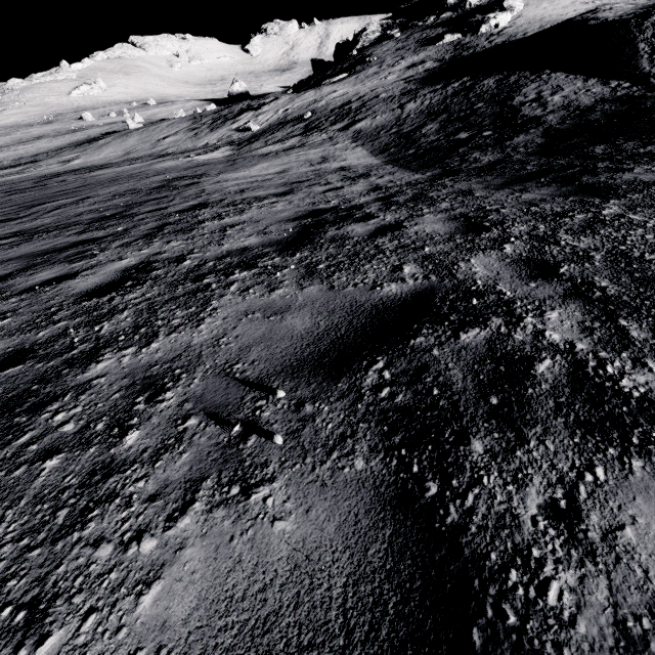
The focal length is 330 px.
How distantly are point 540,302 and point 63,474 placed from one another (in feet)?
9.20

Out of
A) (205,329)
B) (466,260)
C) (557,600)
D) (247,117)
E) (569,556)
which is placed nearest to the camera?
(557,600)

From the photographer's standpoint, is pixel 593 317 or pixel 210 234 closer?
pixel 593 317

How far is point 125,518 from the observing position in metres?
1.24

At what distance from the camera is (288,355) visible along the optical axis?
2.02 meters

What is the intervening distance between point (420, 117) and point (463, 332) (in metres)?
17.6

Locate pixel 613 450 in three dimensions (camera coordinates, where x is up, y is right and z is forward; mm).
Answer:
(-458, 1063, 1217)

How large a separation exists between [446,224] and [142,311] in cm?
351

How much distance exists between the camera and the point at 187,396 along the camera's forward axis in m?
1.80

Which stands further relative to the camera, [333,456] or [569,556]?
[333,456]

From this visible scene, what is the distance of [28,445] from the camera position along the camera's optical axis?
1.63 metres

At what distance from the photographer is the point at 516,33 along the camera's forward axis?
28.8m

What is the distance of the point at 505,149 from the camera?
9156mm

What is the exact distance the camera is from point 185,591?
1008 mm

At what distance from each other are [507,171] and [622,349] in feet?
21.7

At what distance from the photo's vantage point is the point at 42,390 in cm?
203

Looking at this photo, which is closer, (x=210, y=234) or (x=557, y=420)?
(x=557, y=420)

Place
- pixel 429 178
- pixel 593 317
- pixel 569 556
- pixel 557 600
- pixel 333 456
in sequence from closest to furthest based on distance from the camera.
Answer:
pixel 557 600 → pixel 569 556 → pixel 333 456 → pixel 593 317 → pixel 429 178

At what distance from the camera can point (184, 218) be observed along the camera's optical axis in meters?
6.29

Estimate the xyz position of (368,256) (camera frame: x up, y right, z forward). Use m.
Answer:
(0.73, 0.43, 3.38)

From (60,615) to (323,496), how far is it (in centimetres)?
86

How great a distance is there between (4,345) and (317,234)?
3385 mm

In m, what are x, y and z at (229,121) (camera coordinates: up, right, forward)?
(17.65, -8.37, 28.03)
